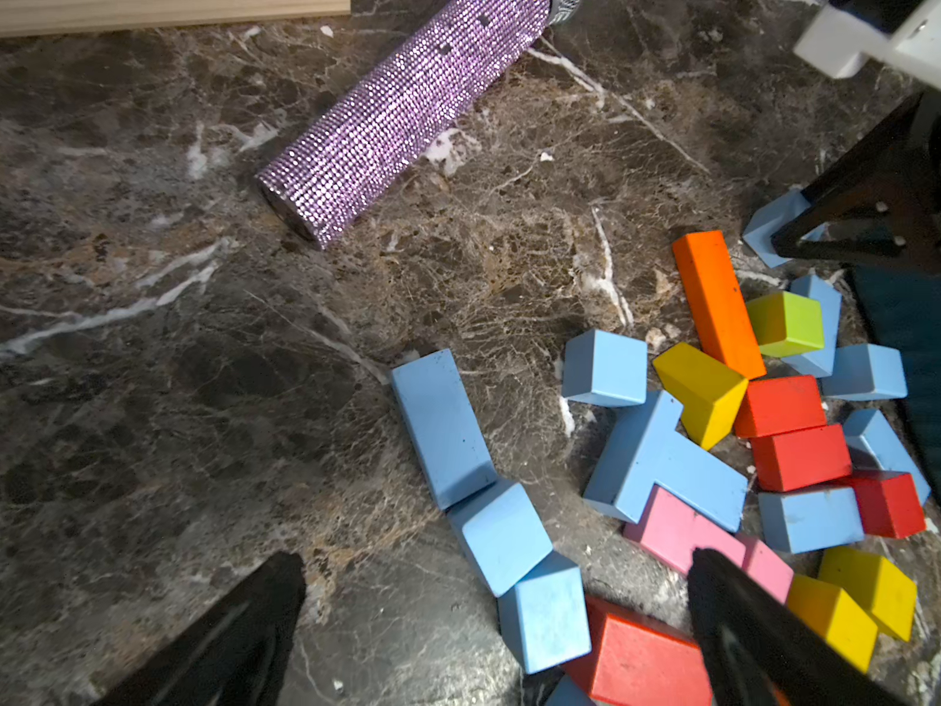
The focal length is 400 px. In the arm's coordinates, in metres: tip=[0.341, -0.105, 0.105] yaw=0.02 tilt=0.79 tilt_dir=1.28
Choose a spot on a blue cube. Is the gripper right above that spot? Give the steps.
Blue cube: at (546, 612)
Where the gripper would land: (429, 518)
Offset right in the image ≈ 0.042 m
Offset up in the image ≈ -0.031 m
Image right, in the arm's axes = (cos(yaw), sin(yaw)) = (cos(0.02), sin(0.02)) = (1.000, 0.020)
Image up, in the arm's axes = (-sin(yaw), cos(yaw)) = (-0.020, 1.000)
Move = offset right × image right + offset up × image up = 0.042 × (1.000, 0.020) + (-0.031) × (-0.020, 1.000) = (0.043, -0.030) m
New position = tip + move = (0.341, -0.105) + (0.043, -0.030) = (0.384, -0.135) m
Length of the move = √(0.043² + (-0.030)²) = 0.052 m
Lined up (within 0.02 m)? 0.052 ≥ 0.02, so no
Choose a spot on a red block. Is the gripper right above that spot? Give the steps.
Red block: at (636, 659)
Where the gripper would land: (429, 518)
Offset right in the image ≈ 0.082 m
Offset up in the image ≈ -0.051 m
Image right, in the arm's axes = (cos(yaw), sin(yaw)) = (cos(0.02), sin(0.02)) = (1.000, 0.020)
Image up, in the arm's axes = (-sin(yaw), cos(yaw)) = (-0.020, 1.000)
Move = offset right × image right + offset up × image up = 0.082 × (1.000, 0.020) + (-0.051) × (-0.020, 1.000) = (0.083, -0.049) m
New position = tip + move = (0.341, -0.105) + (0.083, -0.049) = (0.424, -0.154) m
Length of the move = √(0.083² + (-0.049)²) = 0.096 m
Lined up (within 0.02 m)? 0.096 ≥ 0.02, so no
